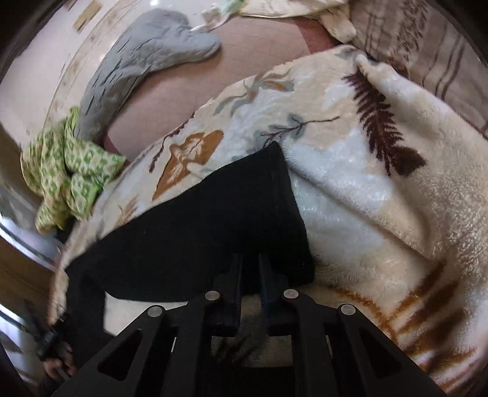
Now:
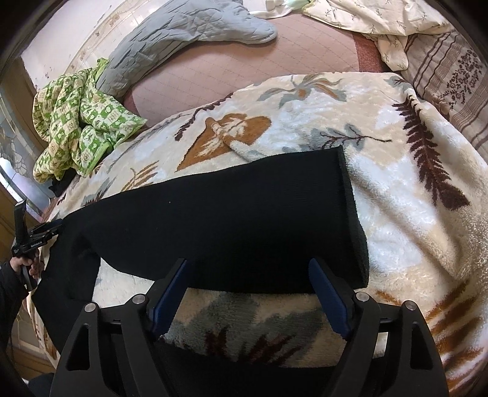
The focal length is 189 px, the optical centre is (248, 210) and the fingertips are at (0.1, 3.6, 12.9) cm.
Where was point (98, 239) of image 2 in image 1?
[100, 274]
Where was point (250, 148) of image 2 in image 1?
[203, 166]
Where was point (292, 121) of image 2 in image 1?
[240, 128]
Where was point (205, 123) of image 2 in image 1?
[170, 151]
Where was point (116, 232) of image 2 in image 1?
[111, 265]
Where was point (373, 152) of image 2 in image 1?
[315, 137]
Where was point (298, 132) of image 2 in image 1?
[244, 137]
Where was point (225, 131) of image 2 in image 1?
[185, 154]
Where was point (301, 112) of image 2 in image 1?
[247, 116]
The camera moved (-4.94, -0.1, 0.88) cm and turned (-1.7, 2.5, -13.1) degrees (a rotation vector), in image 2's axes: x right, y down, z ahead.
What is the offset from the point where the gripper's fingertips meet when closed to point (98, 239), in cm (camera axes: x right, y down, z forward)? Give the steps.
In image 1: (100, 274)
Lens distortion: too large to triangulate
Depth by eye ≈ 18.2 cm
Right of the camera ≈ -19.1 cm
Down from the camera ≈ 3.7 cm
From the fingertips = (right, down, depth) - fingertips = (-19.1, 3.7, 18.2) - (0.1, 3.6, 12.9) = (-19.2, 0.1, 5.3) cm
Would the fingertips close on that exact spot? no
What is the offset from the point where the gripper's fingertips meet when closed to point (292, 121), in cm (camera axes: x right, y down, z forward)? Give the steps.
In image 1: (240, 128)
Lens distortion: too large to triangulate
Depth by eye ≈ 21.1 cm
Right of the camera ≈ 5.5 cm
Down from the camera ≈ -11.0 cm
From the fingertips = (right, down, depth) - fingertips = (5.5, -11.0, 21.1) - (0.1, 3.6, 12.9) = (5.4, -14.6, 8.2) cm
Would the fingertips close on that exact spot? no
